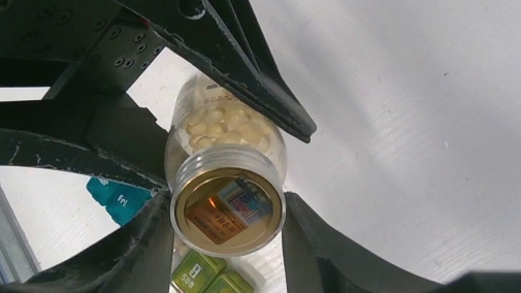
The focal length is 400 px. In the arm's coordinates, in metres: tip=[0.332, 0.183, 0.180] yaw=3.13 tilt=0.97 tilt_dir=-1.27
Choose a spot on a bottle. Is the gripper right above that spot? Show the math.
Bottle: at (226, 155)
Spot straight below the gripper: (229, 200)
Error right in the picture ≈ 0.006 m
Error up in the picture ≈ 0.017 m
Picture right, in the arm's axes = (cos(yaw), sin(yaw)) = (cos(3.13), sin(3.13)) = (-1.000, 0.012)
Picture up, in the arm's axes = (-sin(yaw), cos(yaw)) = (-0.012, -1.000)
Move = error right * picture right + error up * picture up = 0.006 * (-1.000, 0.012) + 0.017 * (-0.012, -1.000) = (-0.006, -0.017) m
Goal = tip + move = (0.332, 0.183) + (-0.006, -0.017) = (0.326, 0.166) m
Length of the move = sqrt((-0.006)^2 + (-0.017)^2) = 0.018 m
Lined up (within 0.02 m)? 0.018 < 0.02, so yes
